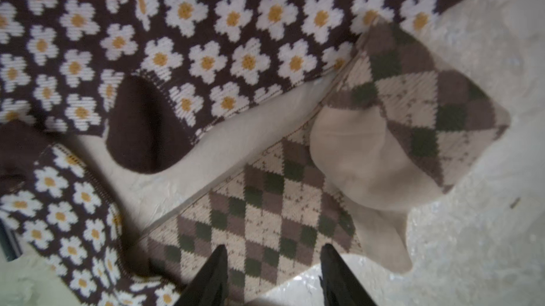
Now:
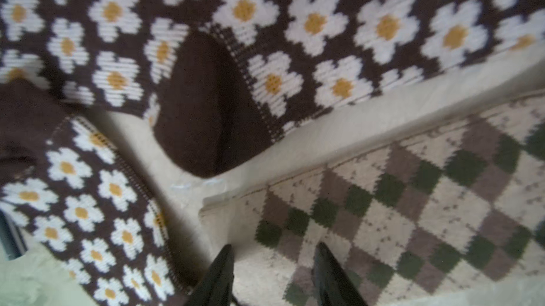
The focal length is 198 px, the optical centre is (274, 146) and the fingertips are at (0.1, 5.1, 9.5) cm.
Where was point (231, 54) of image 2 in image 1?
[157, 87]
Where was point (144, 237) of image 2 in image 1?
[106, 233]
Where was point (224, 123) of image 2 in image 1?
[154, 135]
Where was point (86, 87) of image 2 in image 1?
[61, 119]
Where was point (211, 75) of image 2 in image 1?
[142, 103]
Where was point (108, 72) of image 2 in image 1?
[75, 107]
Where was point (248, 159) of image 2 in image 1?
[180, 159]
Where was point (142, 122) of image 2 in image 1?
[103, 141]
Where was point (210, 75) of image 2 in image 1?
[141, 103]
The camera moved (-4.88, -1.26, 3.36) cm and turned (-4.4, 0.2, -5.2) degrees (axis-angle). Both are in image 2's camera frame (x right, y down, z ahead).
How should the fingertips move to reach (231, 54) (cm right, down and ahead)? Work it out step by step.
Same point in image 1: (157, 87)
Lens distortion: small
Without the rotation = (157, 87) rotated by (4.4, -0.2, 5.2) degrees = (159, 59)
Parallax in x = 159 - 231 = -72 px
Pixels from centre = 159 - 274 = -115 px
Depth = (focal length * move right - pixels from centre * move ahead) / parallax = (198 * (-4.88) - (-115) * 3.36) / (-72) = (-966.24 - (-386.4)) / (-72) = -579.84 / (-72) = 8.1 cm
Right of the camera ~ -1.7 cm
Down from the camera ~ -3.5 cm
Offset = (right, down, depth) - fingertips = (-1.7, -3.5, 8.1) - (0.1, 5.1, 9.5) = (-1.8, -8.6, -1.4) cm
Is that point where the fingertips would close? no
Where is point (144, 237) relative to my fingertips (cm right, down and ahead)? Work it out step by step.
Same point in image 1: (106, 233)
Lens distortion: small
Without the rotation = (106, 233) rotated by (4.4, -0.2, 5.2) degrees = (103, 201)
Parallax in x = 103 - 144 = -41 px
Pixels from centre = 103 - 274 = -171 px
Depth = (focal length * move right - pixels from centre * move ahead) / parallax = (198 * (-4.88) - (-171) * 3.36) / (-41) = (-966.24 - (-574.56)) / (-41) = -391.68 / (-41) = 9.6 cm
Right of the camera ~ -6.2 cm
Down from the camera ~ 4.1 cm
Offset = (right, down, depth) - fingertips = (-6.2, 4.1, 9.6) - (0.1, 5.1, 9.5) = (-6.3, -1.0, 0.1) cm
Is that point where the fingertips would close? no
